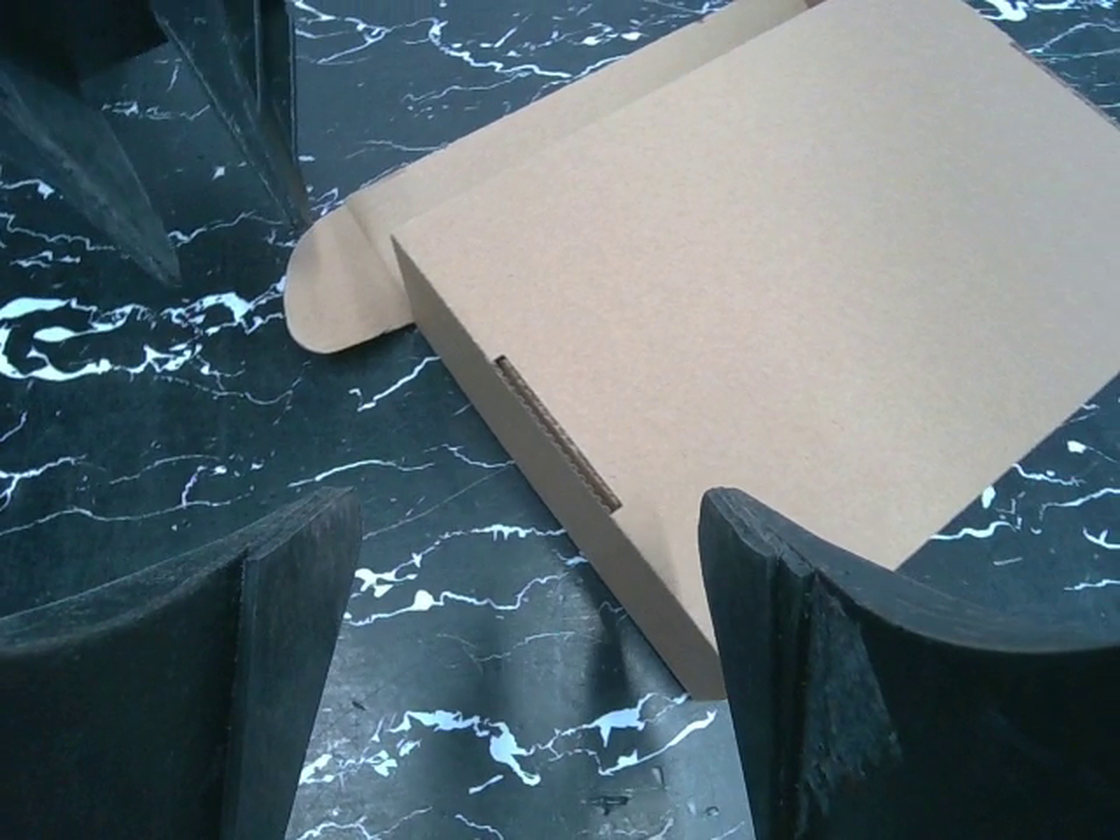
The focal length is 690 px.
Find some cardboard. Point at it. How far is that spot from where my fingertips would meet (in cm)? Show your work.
Where the fingertips would meet: pixel (523, 504), depth: about 14.9 cm
Cardboard: pixel (811, 280), depth: about 23.0 cm
Ahead = object depth - fingertip depth = 23.0 - 14.9 = 8.1 cm
Right of the fingertips: about 9.2 cm
Down from the fingertips: about -6.5 cm
Distance = sqrt(ahead^2 + right^2 + down^2) = sqrt(8.1^2 + 9.2^2 + (-6.5)^2) = 13.9 cm
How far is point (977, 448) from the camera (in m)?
0.21
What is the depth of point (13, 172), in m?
0.31
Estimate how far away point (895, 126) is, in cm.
25.8
